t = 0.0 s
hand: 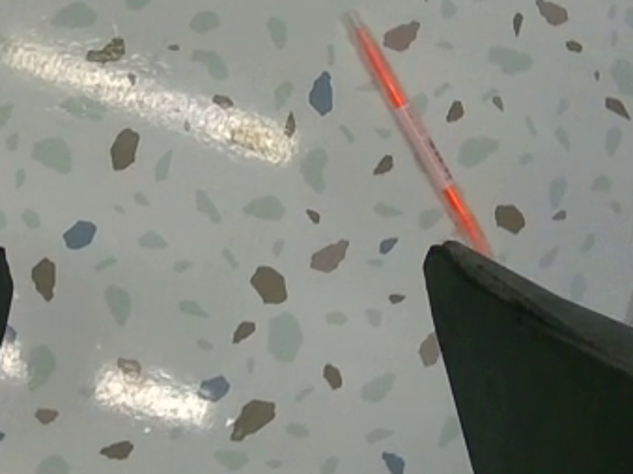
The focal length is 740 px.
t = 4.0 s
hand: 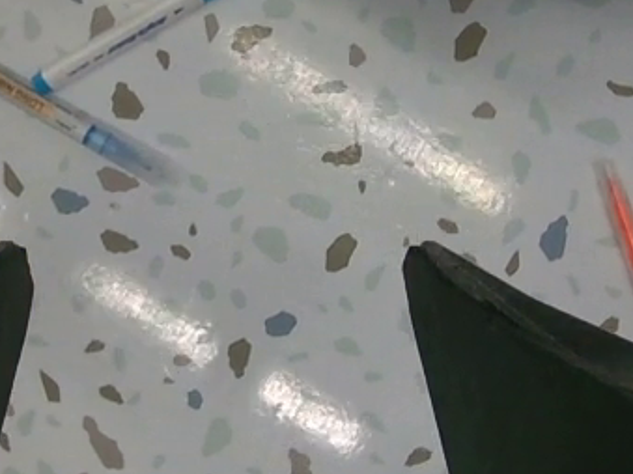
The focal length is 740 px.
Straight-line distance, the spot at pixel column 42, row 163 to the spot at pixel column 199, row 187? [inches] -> 3.1 inches
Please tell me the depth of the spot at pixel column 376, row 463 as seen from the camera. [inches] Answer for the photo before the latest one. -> 15.7 inches
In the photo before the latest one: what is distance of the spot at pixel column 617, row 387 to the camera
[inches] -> 3.4 inches
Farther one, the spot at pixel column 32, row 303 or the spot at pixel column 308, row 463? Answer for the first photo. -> The spot at pixel column 308, row 463
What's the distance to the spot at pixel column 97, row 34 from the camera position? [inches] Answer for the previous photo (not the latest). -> 13.1 inches
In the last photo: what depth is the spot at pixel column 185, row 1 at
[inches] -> 13.3 inches
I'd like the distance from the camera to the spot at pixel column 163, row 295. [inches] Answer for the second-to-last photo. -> 14.0 inches
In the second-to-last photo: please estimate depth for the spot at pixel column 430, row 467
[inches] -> 16.1 inches
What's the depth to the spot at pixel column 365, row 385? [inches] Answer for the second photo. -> 14.7 inches
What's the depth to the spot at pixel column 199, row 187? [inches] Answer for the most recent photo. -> 14.1 inches
